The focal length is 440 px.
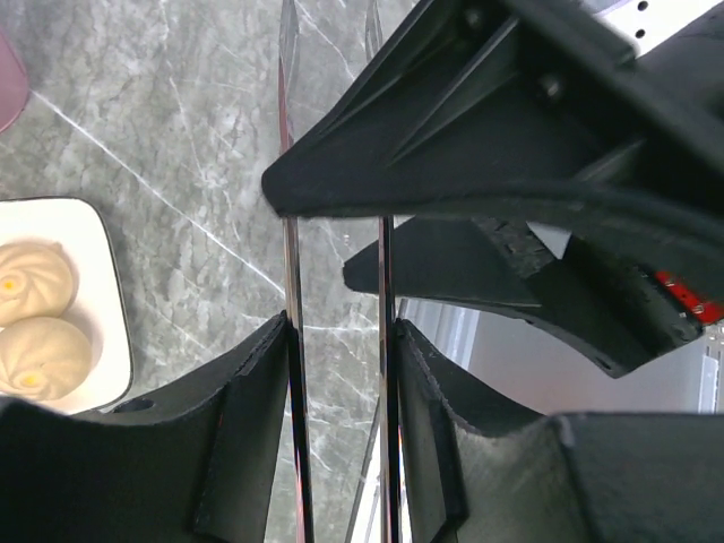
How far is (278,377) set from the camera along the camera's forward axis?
4.91 inches

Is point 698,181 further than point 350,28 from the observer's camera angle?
No

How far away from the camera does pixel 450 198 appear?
4.21 inches

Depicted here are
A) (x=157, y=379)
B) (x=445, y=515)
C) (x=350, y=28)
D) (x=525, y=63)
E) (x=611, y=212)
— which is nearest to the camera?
(x=445, y=515)

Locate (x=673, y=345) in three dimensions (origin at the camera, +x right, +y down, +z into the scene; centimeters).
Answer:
(10.1, 2.3, 14.1)

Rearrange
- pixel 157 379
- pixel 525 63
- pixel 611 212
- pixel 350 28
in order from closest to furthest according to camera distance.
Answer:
pixel 611 212 → pixel 525 63 → pixel 157 379 → pixel 350 28

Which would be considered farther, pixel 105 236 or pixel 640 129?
pixel 105 236

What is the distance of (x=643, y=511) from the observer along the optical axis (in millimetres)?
30

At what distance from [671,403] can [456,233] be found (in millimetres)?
594

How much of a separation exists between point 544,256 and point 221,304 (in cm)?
28.3

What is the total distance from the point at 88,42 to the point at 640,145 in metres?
0.417

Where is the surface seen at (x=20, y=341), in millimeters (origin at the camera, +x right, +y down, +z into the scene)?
(-213, 42, 274)

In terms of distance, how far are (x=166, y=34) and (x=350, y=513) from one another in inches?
18.07

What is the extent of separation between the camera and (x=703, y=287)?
0.287 ft

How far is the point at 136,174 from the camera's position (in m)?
0.361

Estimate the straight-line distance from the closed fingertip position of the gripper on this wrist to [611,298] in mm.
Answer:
97

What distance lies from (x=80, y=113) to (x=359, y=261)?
0.296 m

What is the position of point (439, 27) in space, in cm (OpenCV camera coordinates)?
(2.1, -6.5, 11.6)

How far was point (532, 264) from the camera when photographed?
173 millimetres

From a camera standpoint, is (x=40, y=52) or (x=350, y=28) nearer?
(x=40, y=52)

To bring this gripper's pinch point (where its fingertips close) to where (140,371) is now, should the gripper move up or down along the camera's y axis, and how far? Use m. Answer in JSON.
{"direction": "down", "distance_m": 0.060}

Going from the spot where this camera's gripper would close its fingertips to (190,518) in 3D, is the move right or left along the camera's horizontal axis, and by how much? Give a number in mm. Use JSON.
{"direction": "left", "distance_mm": 21}

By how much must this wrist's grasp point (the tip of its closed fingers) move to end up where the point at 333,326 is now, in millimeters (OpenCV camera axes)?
(-20, 31, 269)

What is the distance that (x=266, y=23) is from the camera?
0.418 m

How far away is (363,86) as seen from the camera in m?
0.121

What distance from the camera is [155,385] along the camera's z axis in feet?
1.157

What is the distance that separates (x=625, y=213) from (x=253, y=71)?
1.306 ft
